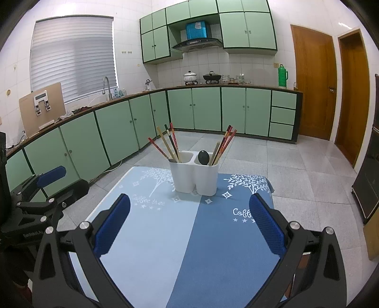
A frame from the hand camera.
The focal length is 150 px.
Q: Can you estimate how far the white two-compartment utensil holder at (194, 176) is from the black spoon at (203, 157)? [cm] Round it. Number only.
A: 7
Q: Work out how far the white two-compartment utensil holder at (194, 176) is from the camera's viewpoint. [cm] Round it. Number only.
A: 44
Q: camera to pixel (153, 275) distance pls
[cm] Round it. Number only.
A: 24
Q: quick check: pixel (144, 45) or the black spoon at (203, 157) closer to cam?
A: black spoon at (203, 157)
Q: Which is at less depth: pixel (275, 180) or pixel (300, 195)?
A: pixel (300, 195)
